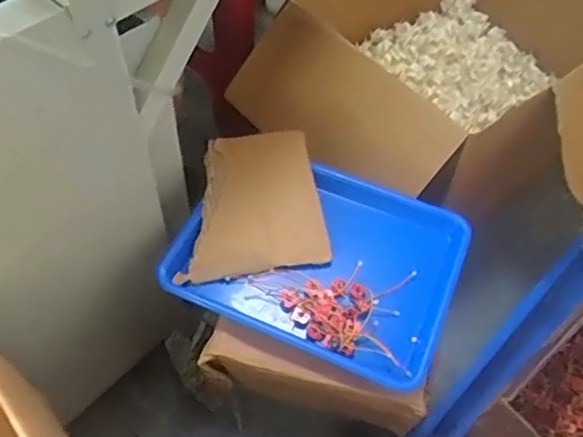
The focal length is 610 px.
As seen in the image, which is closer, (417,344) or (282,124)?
(417,344)

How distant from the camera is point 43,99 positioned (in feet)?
2.287

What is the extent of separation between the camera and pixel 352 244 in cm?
75.7

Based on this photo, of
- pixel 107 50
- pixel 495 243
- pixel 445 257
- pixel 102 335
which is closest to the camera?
pixel 107 50

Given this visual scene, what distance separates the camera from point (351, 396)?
2.270ft

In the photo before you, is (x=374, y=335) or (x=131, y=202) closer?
(x=374, y=335)

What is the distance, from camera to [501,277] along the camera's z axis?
1341mm

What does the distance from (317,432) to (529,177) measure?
59.6 centimetres

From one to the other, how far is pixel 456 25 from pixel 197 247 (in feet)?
2.772

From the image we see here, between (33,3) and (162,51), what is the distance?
0.554 feet

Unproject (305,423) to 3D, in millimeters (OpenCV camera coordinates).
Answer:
(21, 314, 928)

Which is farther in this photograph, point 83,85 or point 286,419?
point 286,419

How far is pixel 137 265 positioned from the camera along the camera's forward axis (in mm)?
827

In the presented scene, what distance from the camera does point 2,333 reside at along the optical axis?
2.608 feet

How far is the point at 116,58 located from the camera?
1.856 ft

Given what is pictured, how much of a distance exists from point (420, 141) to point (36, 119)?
20.85 inches

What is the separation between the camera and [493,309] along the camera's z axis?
4.540ft

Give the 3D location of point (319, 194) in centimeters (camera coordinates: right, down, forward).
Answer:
(3.8, -3.1, 80.5)

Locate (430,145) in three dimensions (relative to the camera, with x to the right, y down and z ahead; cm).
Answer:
(21.1, -11.0, 91.4)

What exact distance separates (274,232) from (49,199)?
28.0 centimetres

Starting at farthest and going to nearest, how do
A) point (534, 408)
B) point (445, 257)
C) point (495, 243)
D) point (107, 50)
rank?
point (495, 243)
point (534, 408)
point (445, 257)
point (107, 50)

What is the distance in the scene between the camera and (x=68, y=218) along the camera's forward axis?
772mm

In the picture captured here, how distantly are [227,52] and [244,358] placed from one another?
2.507ft
